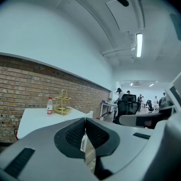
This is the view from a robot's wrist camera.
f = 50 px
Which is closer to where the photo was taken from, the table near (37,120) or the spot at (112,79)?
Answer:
the table near (37,120)
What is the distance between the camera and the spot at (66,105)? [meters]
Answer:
1.01 m
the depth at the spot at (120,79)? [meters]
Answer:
2.98 m
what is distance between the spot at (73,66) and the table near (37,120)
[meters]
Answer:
1.01 m
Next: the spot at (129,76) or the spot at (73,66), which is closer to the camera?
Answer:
the spot at (73,66)
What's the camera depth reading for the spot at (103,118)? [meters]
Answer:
2.16 m
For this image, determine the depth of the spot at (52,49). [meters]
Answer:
0.60 m
